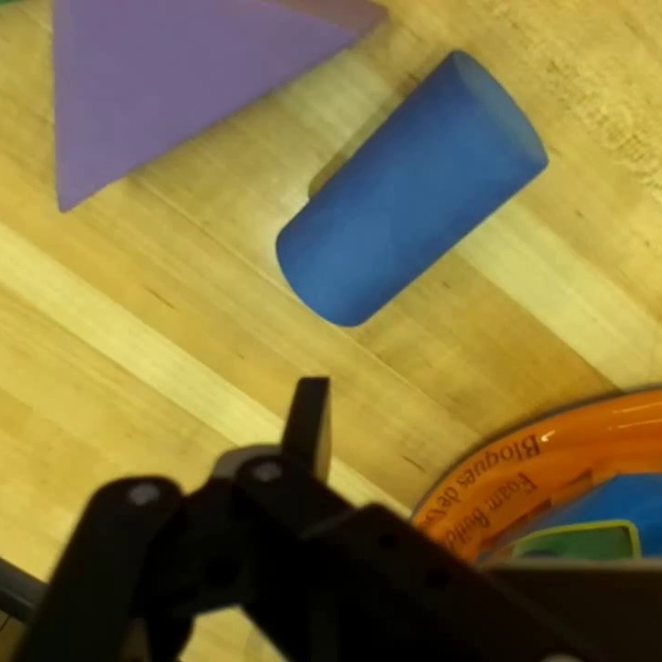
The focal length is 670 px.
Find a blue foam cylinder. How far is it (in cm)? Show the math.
Pixel: (413, 193)
Edges: (292, 290), (512, 98)
Size in pixels = sqrt((512 - 292)^2 + (290 - 98)^2) = 292 px
True size ≈ 8.1 cm
Distance = focal length * true size / size in pixels = 670 * 8.1 / 292 = 18.6 cm
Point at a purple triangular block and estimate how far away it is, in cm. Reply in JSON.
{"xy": [173, 83], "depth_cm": 16.9}
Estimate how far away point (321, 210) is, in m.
0.19
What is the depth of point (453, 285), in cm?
22.8
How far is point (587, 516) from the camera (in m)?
0.21
